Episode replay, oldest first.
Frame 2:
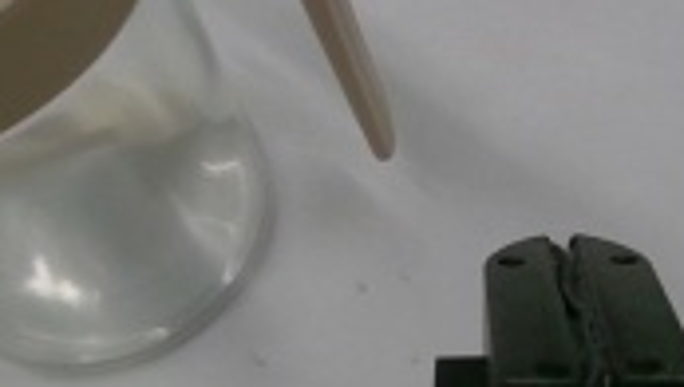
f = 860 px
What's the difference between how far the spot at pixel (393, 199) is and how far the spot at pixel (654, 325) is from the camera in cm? 12.7 centimetres
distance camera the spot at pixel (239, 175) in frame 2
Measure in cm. 21.8 centimetres
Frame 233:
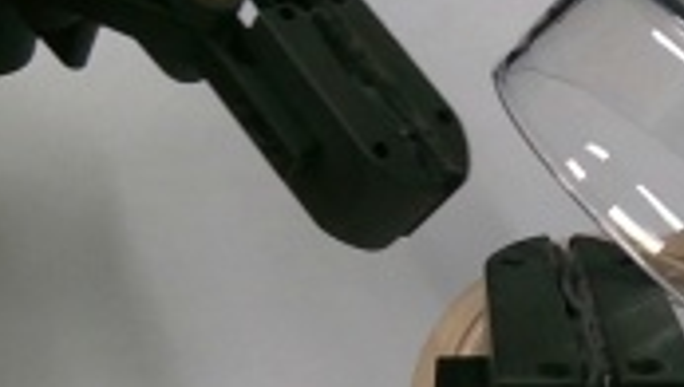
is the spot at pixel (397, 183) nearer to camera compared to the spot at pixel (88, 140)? yes
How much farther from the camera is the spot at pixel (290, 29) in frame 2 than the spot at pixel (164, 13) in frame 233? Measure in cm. 10.0 centimetres
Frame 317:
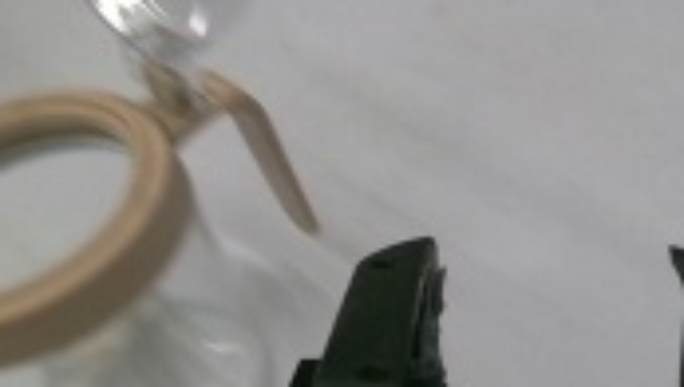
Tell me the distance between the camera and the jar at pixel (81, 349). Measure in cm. 20.6 centimetres
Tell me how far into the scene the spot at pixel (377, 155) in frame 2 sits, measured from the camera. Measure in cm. 20.5 centimetres
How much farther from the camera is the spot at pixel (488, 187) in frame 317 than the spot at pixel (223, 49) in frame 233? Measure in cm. 16.6 centimetres
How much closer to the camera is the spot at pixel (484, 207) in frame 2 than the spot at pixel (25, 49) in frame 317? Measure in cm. 23.2 centimetres
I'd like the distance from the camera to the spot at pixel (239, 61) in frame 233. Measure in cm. 14.7 centimetres
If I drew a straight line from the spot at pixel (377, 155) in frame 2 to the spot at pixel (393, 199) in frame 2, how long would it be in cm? 1.2 centimetres
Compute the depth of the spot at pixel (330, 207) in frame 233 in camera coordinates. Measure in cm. 14.9 centimetres
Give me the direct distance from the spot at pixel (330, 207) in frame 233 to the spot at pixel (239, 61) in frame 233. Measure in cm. 2.8 centimetres
